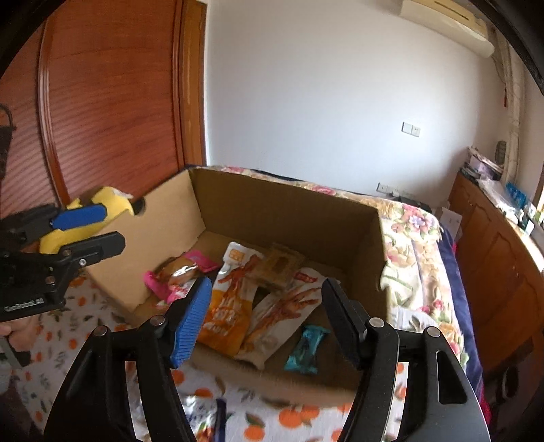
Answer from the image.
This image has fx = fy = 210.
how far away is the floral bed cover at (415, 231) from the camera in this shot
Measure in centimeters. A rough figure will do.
about 85 cm
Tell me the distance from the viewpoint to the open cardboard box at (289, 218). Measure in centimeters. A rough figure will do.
about 31 cm
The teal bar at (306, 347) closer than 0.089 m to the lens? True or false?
false
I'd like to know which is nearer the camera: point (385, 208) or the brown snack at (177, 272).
the brown snack at (177, 272)
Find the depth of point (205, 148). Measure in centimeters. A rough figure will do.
about 211 cm
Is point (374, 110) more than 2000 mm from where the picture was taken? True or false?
false
